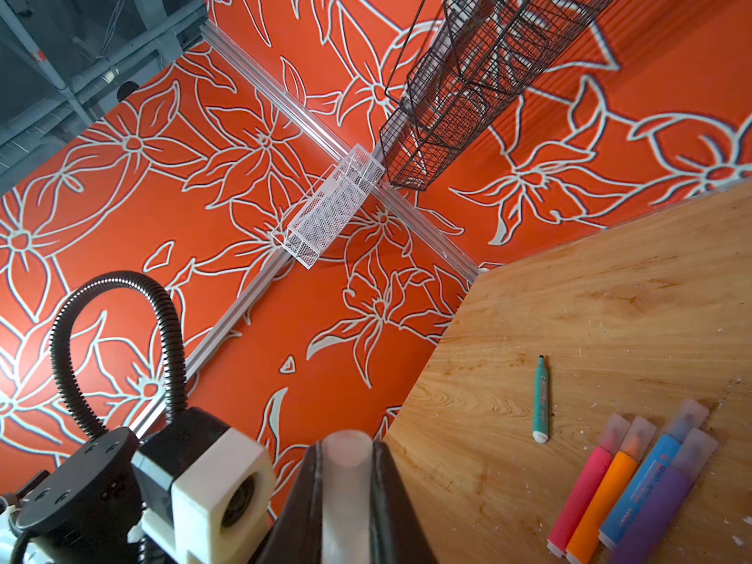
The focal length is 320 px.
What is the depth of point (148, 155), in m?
0.753
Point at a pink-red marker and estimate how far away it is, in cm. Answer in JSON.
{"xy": [582, 495], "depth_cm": 29.2}
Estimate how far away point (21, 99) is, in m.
1.948
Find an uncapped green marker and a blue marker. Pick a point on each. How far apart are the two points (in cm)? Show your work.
Uncapped green marker: at (541, 400), depth ~ 40.0 cm
Blue marker: at (643, 483), depth ~ 25.9 cm
Offset across the image ~ 1.1 cm
Depth offset = 40.0 - 25.9 = 14.1 cm
Total distance = sqrt(offset across the image**2 + depth offset**2) = sqrt(1.1**2 + 14.1**2) = 14.1 cm
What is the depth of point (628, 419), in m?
0.313
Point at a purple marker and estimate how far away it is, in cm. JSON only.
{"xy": [660, 509], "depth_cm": 24.4}
